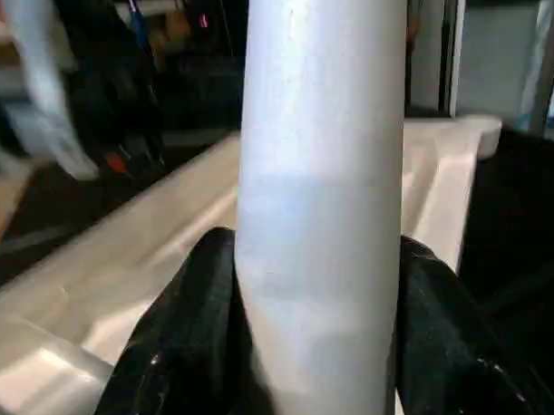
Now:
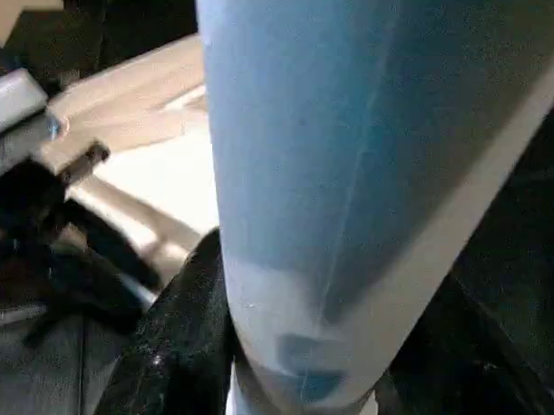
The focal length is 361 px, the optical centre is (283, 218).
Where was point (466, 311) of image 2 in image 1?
on the gripper
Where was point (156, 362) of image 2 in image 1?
on the gripper
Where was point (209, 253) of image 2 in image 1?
on the gripper
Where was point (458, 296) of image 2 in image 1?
on the gripper
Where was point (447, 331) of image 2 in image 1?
on the gripper
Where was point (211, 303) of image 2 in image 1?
on the gripper
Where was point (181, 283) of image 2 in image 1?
on the gripper
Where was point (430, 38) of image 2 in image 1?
out of view
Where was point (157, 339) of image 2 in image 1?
on the gripper
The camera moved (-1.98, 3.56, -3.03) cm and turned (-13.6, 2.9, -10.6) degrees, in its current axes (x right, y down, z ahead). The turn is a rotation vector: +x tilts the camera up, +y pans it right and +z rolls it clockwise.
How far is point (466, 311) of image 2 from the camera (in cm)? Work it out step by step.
Match in image 1: it moves with the camera, so can't triangulate
Depth by eye ≈ 7.0 cm
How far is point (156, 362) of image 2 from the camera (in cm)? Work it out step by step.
Match in image 1: it moves with the camera, so can't triangulate
Depth by eye ≈ 5.7 cm
